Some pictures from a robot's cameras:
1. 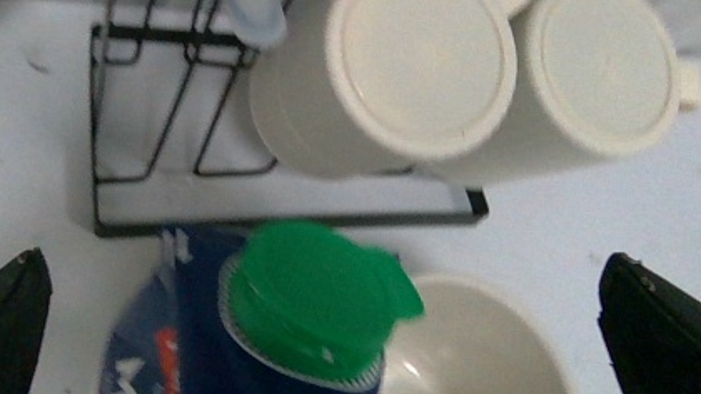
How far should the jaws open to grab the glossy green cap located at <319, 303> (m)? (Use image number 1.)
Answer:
0.030
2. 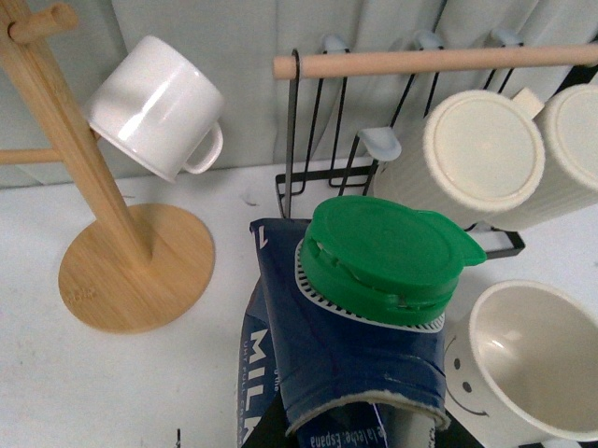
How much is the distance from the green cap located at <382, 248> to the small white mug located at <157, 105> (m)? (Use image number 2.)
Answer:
0.193
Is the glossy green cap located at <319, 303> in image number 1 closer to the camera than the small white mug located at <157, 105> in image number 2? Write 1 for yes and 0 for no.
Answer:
1
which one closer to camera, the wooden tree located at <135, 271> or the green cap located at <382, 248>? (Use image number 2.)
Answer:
green cap
